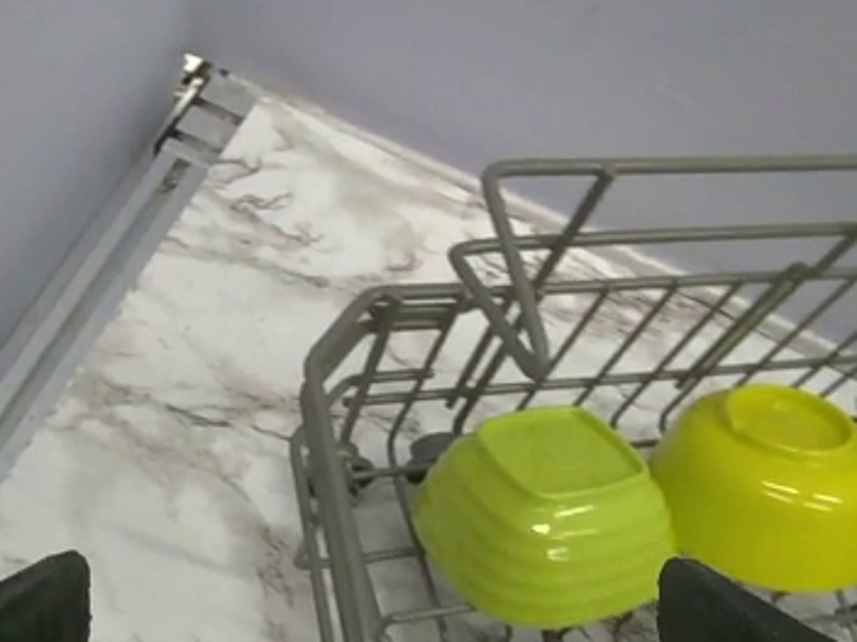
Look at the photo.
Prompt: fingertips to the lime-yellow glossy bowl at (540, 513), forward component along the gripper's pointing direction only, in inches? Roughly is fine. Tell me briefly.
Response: About 5 inches along the axis.

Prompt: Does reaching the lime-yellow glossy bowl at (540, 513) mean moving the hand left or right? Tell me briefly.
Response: The lime-yellow glossy bowl at (540, 513)? right.

